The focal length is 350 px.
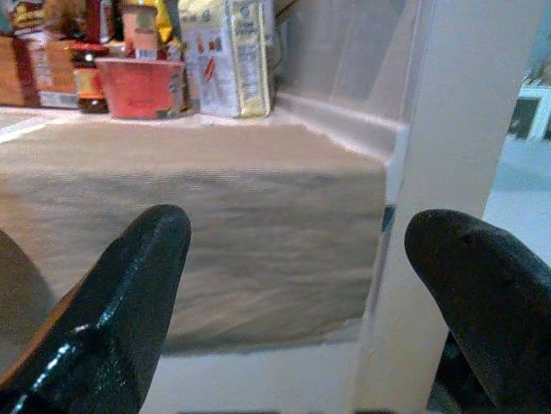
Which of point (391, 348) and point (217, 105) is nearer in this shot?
point (391, 348)

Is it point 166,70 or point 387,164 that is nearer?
point 387,164

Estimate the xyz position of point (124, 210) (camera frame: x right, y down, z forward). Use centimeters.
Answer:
(-11.6, 0.4, 26.3)

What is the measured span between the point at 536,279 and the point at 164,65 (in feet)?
1.702

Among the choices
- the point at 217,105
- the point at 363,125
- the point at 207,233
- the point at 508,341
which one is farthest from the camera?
the point at 217,105

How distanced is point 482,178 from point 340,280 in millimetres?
161

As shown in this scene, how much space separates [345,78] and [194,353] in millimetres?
345

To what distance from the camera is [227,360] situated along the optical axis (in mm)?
361

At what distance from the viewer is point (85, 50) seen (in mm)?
551

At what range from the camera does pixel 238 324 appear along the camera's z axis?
33.2 centimetres

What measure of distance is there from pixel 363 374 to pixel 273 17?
0.586 meters

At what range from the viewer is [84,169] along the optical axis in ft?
0.831

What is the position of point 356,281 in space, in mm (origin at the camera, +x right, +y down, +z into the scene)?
(76, 74, 334)

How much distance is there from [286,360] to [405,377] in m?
0.151

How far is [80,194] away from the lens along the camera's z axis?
0.829 feet

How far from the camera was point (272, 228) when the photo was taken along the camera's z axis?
29.3cm

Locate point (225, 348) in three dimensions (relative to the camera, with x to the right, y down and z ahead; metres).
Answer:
(-0.053, 0.145, 0.350)

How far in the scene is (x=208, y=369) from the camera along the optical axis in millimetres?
361

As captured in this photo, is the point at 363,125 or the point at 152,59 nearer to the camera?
the point at 363,125

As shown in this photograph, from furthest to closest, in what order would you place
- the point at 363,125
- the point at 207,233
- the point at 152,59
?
the point at 152,59 > the point at 363,125 > the point at 207,233

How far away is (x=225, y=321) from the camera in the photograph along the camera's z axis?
12.86 inches

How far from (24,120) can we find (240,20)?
32.9 centimetres

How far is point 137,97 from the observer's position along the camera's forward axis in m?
0.493
